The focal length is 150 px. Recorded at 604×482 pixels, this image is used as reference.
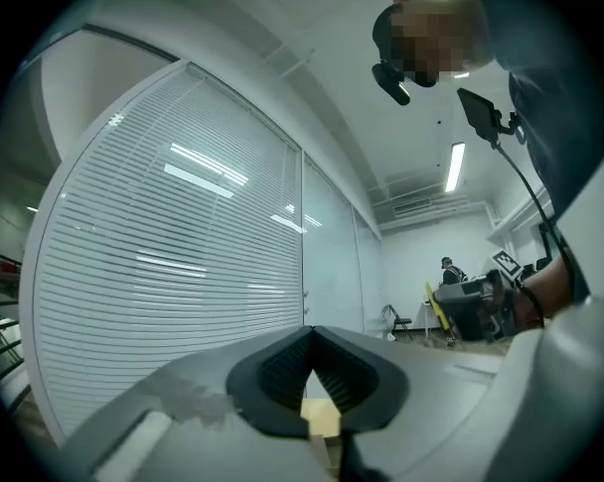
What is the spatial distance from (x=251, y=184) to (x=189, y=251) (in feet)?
1.583

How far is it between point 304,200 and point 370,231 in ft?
6.986

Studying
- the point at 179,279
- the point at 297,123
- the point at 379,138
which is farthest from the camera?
the point at 379,138

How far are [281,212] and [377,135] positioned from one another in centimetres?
232.6

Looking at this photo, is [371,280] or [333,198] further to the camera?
[371,280]

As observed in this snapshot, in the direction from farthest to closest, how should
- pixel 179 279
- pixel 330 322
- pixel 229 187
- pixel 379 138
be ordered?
1. pixel 379 138
2. pixel 330 322
3. pixel 229 187
4. pixel 179 279

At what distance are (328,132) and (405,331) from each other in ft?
14.667

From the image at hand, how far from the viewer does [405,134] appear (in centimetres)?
188.7

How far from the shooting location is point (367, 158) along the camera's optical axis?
2.484m

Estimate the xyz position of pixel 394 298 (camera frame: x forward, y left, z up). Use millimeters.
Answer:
(3239, -2325, -1424)

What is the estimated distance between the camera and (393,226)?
3.435 m

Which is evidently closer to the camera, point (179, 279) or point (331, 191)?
point (179, 279)

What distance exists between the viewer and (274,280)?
753mm

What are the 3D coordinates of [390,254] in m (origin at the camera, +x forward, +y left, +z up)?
(3.583, -2.339, -0.343)

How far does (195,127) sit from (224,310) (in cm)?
87.3

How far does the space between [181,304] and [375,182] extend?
3.692m

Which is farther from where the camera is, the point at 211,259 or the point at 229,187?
the point at 229,187

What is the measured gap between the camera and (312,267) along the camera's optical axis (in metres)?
1.025

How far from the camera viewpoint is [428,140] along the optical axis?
1.868 metres

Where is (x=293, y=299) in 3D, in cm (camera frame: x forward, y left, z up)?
(81.7, 4.9, -33.2)

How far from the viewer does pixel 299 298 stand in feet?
2.800

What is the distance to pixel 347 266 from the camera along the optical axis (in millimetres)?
1519

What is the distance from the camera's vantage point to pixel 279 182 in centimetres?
97.1
